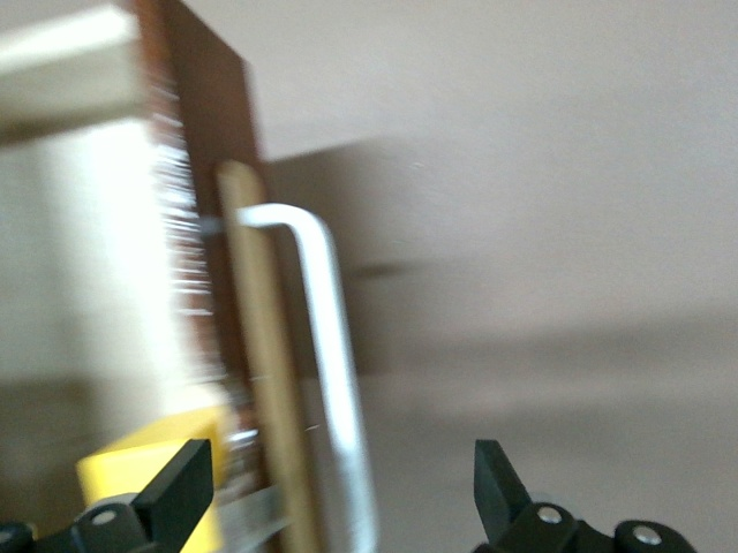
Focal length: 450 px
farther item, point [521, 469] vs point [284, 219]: Point [521, 469]
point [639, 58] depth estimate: 28 cm
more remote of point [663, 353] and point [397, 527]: Point [397, 527]
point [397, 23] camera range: 31 cm
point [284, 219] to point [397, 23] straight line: 20 cm
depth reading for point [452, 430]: 33 cm
